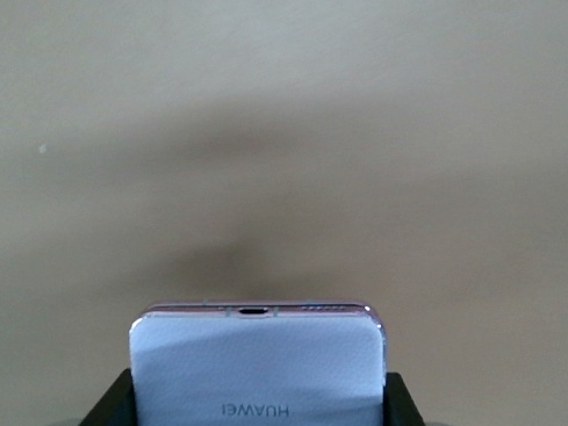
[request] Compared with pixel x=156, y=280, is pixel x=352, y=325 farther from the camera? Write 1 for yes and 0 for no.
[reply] 0
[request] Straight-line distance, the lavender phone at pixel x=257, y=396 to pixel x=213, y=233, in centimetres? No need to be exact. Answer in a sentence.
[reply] My estimate is 16 centimeters.
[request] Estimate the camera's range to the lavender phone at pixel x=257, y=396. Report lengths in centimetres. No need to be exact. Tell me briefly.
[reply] Maybe 13 centimeters.
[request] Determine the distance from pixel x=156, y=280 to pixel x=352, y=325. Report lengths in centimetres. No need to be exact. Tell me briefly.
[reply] About 19 centimeters, straight-line.
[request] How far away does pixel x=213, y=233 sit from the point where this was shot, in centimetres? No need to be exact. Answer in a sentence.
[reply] It's roughly 28 centimeters from the lens.
